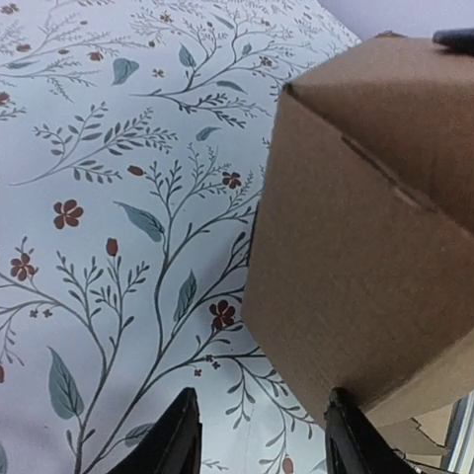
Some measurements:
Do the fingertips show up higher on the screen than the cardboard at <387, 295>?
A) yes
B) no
B
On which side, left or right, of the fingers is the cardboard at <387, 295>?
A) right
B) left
A
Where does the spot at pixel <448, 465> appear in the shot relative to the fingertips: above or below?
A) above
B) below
B
